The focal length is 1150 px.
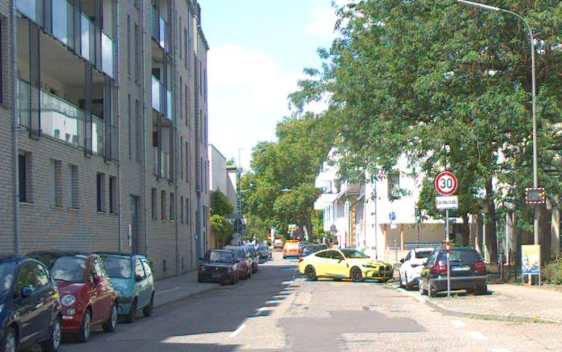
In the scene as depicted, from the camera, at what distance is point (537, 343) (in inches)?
701

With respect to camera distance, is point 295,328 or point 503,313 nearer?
point 295,328

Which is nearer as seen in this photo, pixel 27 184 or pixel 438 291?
pixel 27 184

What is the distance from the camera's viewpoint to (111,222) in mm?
39900

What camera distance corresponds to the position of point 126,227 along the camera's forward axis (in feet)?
140

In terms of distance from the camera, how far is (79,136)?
36194mm

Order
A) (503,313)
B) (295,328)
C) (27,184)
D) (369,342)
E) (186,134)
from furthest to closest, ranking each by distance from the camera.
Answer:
1. (186,134)
2. (27,184)
3. (503,313)
4. (295,328)
5. (369,342)

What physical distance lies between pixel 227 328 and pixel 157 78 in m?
34.9

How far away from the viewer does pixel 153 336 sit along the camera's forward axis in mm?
21539

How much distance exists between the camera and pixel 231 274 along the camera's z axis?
5006 centimetres

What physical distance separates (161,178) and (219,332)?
98.2 feet

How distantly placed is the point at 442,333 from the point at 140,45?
97.8 ft

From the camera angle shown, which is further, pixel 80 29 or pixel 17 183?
pixel 80 29

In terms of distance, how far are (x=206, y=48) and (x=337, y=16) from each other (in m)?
35.8

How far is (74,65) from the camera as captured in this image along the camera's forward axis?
37.7 meters

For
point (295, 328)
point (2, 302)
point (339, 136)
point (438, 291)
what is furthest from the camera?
point (339, 136)

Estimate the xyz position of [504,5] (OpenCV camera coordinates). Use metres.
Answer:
(8.22, -6.00, 42.09)

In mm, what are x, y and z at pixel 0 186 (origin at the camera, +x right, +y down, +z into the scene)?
(-6366, 253, 27231)

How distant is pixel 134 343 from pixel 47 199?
12.4 meters

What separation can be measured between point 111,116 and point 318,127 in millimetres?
13381

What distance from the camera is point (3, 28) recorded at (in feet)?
93.1

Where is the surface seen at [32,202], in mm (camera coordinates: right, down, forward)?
(-6265, 670, 30150)

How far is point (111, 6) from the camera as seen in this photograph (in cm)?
4196
